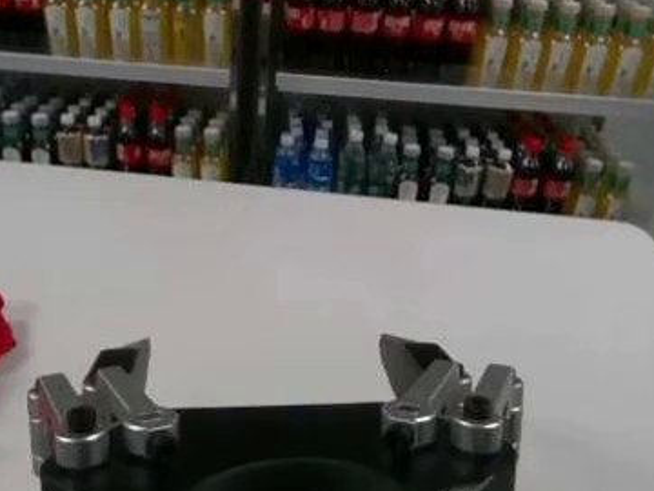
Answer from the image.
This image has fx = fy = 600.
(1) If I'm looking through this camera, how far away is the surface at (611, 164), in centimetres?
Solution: From where the picture was taken, the surface at (611, 164) is about 149.1 cm away.
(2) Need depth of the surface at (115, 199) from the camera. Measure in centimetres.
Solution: In camera coordinates, the surface at (115, 199) has a depth of 59.4 cm.
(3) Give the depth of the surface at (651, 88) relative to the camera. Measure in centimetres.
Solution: In this image, the depth of the surface at (651, 88) is roughly 139.9 cm.
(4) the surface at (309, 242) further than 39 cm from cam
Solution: yes
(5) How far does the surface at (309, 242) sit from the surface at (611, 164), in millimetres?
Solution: Taking depth into account, the surface at (611, 164) and the surface at (309, 242) are 1177 mm apart.
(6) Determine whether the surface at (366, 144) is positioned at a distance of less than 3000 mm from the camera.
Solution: yes
